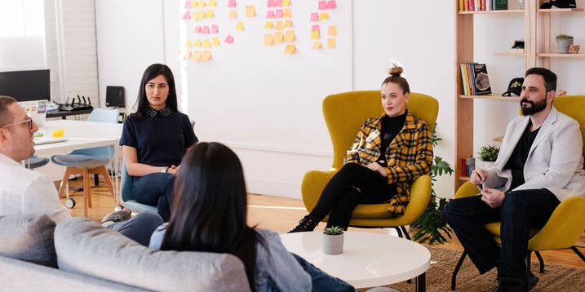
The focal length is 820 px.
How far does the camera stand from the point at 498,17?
215 inches

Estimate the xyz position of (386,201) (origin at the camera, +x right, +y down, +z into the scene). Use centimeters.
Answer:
(51, 31, 450)

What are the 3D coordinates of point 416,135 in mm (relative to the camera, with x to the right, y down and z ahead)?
(695, -57, 4603)

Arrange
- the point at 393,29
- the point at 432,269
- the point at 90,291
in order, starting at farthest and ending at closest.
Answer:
the point at 393,29
the point at 432,269
the point at 90,291

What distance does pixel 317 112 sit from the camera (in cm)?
648

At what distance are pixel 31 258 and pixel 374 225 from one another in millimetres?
2345

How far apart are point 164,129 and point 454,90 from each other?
196cm

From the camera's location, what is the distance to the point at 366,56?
615 centimetres

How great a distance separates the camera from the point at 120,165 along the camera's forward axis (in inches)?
302

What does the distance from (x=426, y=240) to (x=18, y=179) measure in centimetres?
307

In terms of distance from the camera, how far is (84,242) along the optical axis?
218cm

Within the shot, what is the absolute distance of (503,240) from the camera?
391 centimetres

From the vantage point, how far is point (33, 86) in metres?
6.49

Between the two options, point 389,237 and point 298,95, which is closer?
point 389,237

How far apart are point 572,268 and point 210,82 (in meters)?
3.64

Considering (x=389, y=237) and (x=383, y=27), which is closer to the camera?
(x=389, y=237)

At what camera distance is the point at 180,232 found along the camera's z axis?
211 cm

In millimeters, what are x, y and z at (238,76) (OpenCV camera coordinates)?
(-454, -588, 6918)

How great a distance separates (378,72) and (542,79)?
6.52 ft

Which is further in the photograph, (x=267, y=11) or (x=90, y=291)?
(x=267, y=11)

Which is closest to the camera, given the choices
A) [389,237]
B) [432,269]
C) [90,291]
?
[90,291]

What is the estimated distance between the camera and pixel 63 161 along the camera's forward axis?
20.5ft

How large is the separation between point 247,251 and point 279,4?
4.62 metres
